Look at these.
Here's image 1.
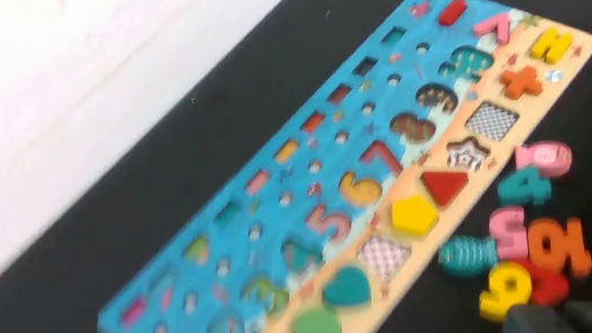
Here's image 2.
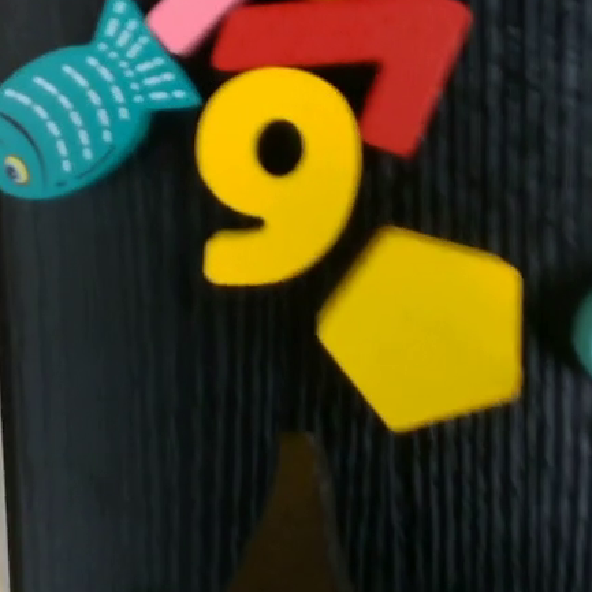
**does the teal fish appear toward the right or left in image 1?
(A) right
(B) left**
(A) right

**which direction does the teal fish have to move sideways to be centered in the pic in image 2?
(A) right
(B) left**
(A) right

